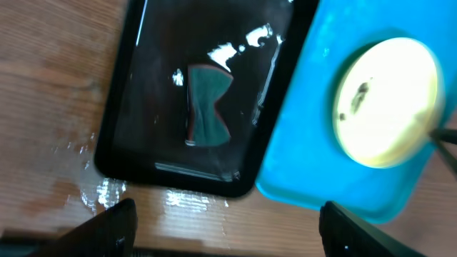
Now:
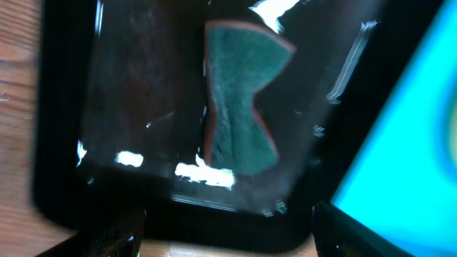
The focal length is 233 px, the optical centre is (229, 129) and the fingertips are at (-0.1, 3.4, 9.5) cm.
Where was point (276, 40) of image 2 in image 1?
[224, 73]
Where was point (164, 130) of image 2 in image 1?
[164, 125]
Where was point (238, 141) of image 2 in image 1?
[207, 127]
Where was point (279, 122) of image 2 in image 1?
[230, 117]
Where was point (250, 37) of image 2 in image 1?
[210, 72]
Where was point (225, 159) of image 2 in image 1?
[200, 137]
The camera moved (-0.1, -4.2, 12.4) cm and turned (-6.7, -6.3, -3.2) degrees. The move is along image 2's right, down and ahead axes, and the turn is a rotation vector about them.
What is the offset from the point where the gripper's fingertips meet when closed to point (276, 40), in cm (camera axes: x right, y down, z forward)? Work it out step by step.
Same point in image 1: (224, 73)
Lens distortion: small
Without the rotation = (224, 73) rotated by (6.7, 6.3, 3.2) degrees = (254, 43)
Shift in x = 254 - 276 = -22 px
Pixels from centre = 254 - 229 = 25 px
Depth = (focal length * move right - pixels from centre * move ahead) / shift = (233 * (-0.1) - 25 * 12.4) / (-22) = (-23.3 - 310) / (-22) = -333.3 / (-22) = 15.2 cm
Right of the camera = (x - centre x) * depth / focal length = (276 - 229) * 15.2 / 233 = 3.1 cm
Down from the camera = (y - centre y) * depth / focal length = (40 - 129) * 15.2 / 233 = -5.8 cm
From the fingertips = (right, down, depth) - fingertips = (3.1, -5.8, 15.2) - (-0.1, 3.4, 9.5) = (3.2, -9.2, 5.7) cm
Between the fingers? no
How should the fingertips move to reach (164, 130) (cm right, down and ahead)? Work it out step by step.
Same point in image 1: (164, 125)
Lens distortion: small
Without the rotation = (164, 125) rotated by (6.7, 6.3, 3.2) degrees = (191, 95)
Shift in y = 95 - 130 = -35 px
Pixels from centre = 95 - 129 = -34 px
Depth = (focal length * move down - pixels from centre * move ahead) / shift = (233 * (-4.2) - (-34) * 12.4) / (-35) = (-978.6 - (-421.6)) / (-35) = -557 / (-35) = 15.9 cm
Right of the camera = (x - centre x) * depth / focal length = (164 - 229) * 15.9 / 233 = -4.4 cm
Down from the camera = (y - centre y) * depth / focal length = (130 - 129) * 15.9 / 233 = 0.1 cm
From the fingertips = (right, down, depth) - fingertips = (-4.4, 0.1, 15.9) - (-0.1, 3.4, 9.5) = (-4.3, -3.3, 6.4) cm
Between the fingers? no
